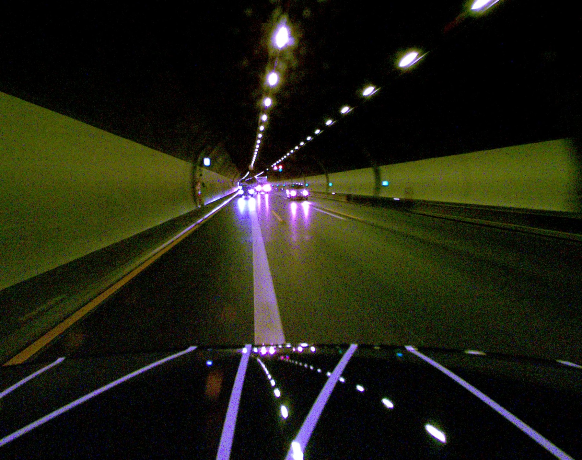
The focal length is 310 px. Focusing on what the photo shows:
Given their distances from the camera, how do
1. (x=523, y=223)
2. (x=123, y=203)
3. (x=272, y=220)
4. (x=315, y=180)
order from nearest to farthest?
(x=123, y=203)
(x=523, y=223)
(x=272, y=220)
(x=315, y=180)

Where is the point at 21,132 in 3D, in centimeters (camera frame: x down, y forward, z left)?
(-161, 453, 455)

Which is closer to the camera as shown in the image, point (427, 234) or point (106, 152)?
point (106, 152)

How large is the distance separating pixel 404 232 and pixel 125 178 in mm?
8833

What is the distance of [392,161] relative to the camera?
1129 inches

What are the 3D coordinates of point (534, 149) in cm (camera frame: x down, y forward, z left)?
(-372, 1527, -1070)

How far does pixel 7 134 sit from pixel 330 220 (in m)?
11.1

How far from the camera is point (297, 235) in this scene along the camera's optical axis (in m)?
9.98

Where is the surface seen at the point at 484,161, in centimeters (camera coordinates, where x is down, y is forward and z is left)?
(-385, 1844, -1039)

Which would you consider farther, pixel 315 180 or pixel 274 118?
pixel 315 180

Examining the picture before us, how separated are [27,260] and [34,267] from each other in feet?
0.62

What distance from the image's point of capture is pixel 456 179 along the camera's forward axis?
21016mm

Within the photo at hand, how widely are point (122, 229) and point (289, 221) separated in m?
6.90

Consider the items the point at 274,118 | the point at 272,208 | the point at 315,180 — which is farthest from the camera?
the point at 315,180

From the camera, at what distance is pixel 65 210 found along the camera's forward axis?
236 inches

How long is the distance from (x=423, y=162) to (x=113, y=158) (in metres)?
22.0

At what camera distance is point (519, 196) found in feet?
54.0

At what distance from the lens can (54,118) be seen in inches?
206

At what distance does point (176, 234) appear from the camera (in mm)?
10336

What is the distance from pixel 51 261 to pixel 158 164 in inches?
308

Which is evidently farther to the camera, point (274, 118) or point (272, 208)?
point (274, 118)

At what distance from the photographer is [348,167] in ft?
134

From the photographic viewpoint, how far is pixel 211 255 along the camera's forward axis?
7598mm
